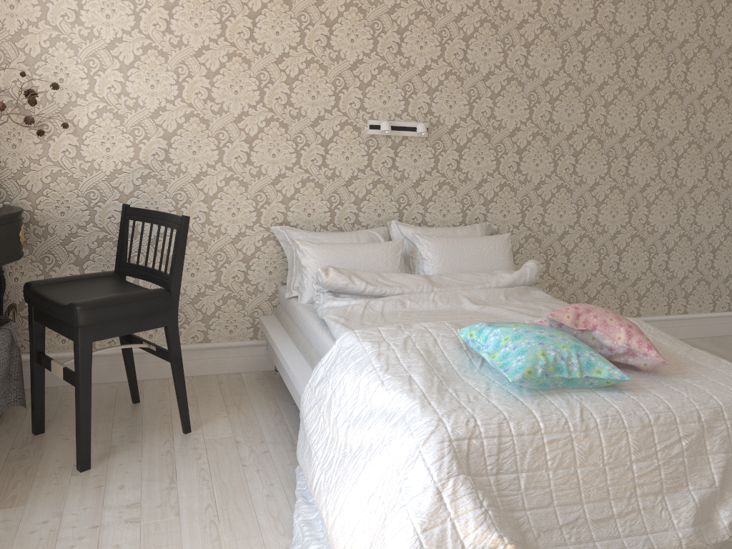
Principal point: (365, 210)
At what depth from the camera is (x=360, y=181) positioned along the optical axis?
3.21m

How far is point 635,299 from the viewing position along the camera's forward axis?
3.88 metres

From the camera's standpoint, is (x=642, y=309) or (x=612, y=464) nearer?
(x=612, y=464)

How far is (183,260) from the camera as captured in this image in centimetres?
234

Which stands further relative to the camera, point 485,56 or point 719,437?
point 485,56

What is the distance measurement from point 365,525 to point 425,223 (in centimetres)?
198

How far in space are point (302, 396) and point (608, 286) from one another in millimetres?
2402

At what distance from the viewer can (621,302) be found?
151 inches

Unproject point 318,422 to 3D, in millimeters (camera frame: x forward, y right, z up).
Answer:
(1915, -144, -643)

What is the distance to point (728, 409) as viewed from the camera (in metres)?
1.72

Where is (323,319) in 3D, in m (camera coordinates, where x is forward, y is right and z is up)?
(2.46, -0.17, -0.42)

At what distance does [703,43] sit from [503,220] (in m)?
1.69

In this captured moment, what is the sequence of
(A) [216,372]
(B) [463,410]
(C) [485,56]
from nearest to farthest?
(B) [463,410] → (A) [216,372] → (C) [485,56]

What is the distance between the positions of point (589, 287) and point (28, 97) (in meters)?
3.08

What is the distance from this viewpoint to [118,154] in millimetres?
2819

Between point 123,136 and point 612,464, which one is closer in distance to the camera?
point 612,464

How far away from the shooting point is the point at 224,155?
297 centimetres

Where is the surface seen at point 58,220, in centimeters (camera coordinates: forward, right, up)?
(277, -135, -4)

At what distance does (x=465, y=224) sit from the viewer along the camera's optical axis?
135 inches

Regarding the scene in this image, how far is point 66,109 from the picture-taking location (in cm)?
273

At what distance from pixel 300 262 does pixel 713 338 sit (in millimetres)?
2870

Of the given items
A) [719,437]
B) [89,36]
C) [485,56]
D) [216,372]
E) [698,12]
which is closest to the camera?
[719,437]

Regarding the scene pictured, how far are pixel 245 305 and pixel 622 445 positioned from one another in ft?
6.39
